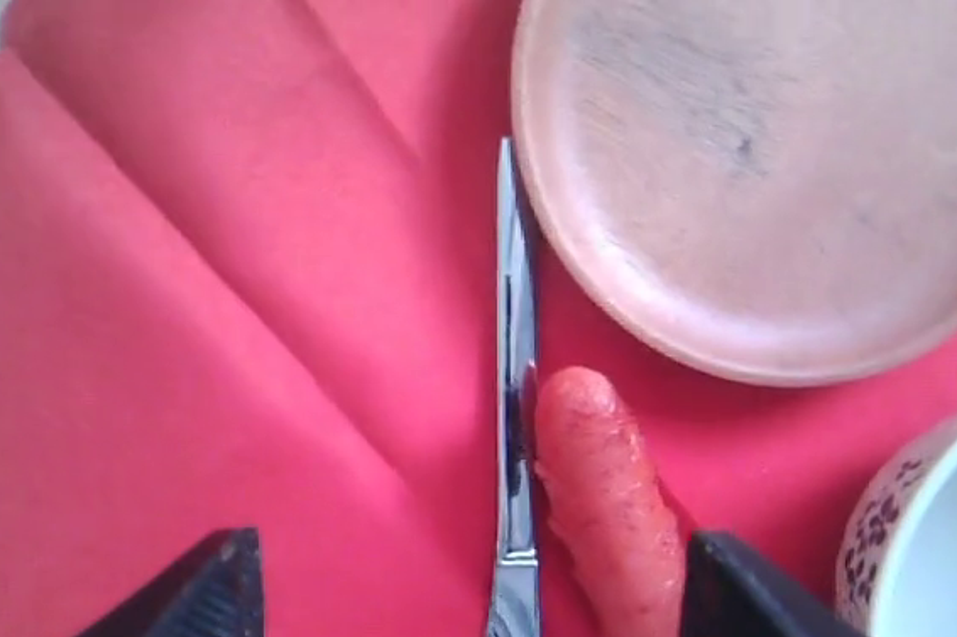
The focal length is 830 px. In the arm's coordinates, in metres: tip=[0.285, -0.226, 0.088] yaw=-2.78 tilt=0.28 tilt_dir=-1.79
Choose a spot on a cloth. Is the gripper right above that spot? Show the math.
Cloth: at (213, 210)
Going straight down, the gripper lands at: (418, 443)
Error right in the image ≈ -0.050 m
Error up in the image ≈ 0.060 m
Image right, in the arm's axes = (cos(yaw), sin(yaw)) = (cos(-2.78), sin(-2.78)) = (-0.935, -0.354)
Image up, in the arm's axes = (-sin(yaw), cos(yaw)) = (0.354, -0.935)
Move = error right * image right + error up * image up = -0.050 * (-0.935, -0.354) + 0.060 * (0.354, -0.935) = (0.068, -0.038) m
Goal = tip + move = (0.285, -0.226) + (0.068, -0.038) = (0.353, -0.264) m
Distance to move = sqrt(0.068^2 + (-0.038)^2) = 0.078 m
Lined up (within 0.02 m)? 0.078 >= 0.02, so no
